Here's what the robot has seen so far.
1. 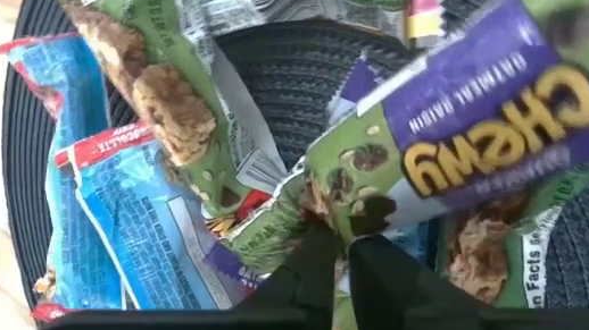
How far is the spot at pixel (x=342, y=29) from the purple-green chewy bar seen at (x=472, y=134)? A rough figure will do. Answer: 61 mm
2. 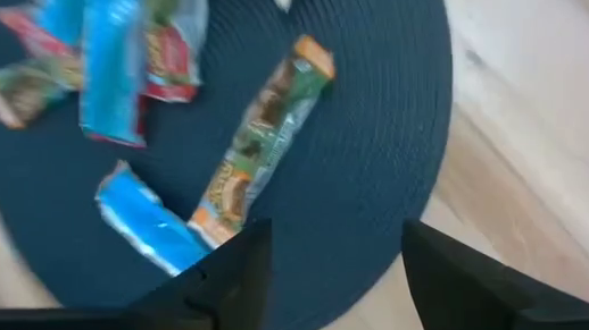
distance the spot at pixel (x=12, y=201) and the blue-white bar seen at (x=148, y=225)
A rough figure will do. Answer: 154 mm
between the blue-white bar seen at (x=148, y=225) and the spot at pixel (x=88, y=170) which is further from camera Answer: the spot at pixel (x=88, y=170)
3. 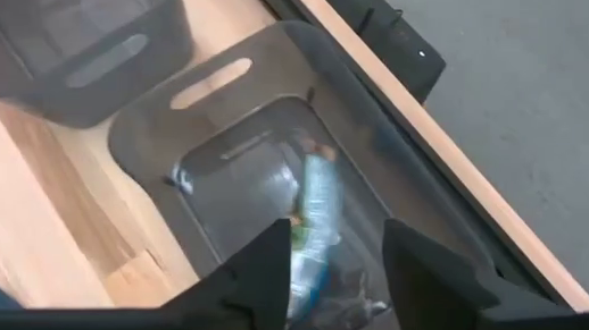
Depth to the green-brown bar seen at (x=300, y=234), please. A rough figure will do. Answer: 239 mm
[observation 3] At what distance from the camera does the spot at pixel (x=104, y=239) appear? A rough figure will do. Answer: 269 mm
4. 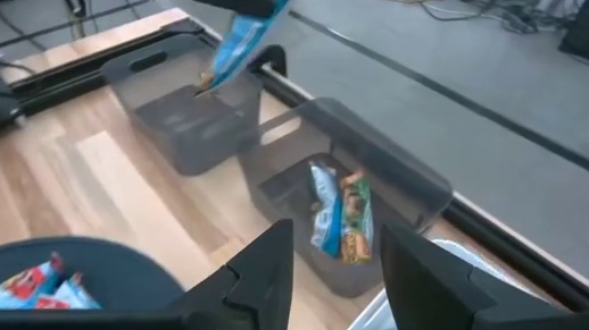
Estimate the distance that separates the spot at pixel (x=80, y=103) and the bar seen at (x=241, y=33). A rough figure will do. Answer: 433 mm
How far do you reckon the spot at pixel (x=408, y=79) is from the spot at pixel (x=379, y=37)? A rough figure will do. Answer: 521 mm
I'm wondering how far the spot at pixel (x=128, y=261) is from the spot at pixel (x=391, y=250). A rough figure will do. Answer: 359 mm
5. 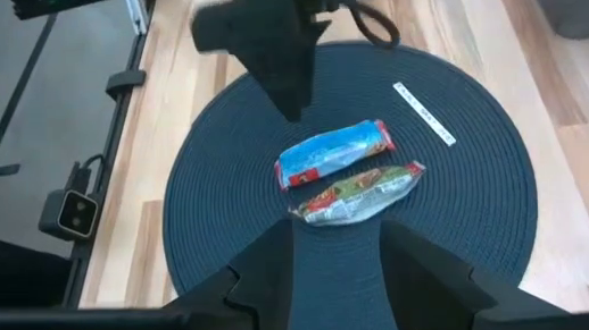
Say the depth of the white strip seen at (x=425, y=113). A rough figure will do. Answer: 390 mm
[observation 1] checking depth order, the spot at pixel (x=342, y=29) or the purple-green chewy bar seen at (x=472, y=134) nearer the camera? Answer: the purple-green chewy bar seen at (x=472, y=134)
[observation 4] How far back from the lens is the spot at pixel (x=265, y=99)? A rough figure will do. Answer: 574 mm
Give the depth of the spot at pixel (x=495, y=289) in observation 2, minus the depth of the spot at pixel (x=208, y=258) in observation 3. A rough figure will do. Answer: -201 mm
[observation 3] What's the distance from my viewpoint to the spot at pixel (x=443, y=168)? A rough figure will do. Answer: 259 mm
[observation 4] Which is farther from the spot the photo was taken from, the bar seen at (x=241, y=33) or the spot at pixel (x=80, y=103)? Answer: the spot at pixel (x=80, y=103)
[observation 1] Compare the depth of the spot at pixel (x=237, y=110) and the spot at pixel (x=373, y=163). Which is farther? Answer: the spot at pixel (x=237, y=110)
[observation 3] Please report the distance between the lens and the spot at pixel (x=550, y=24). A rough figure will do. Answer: 1268 mm
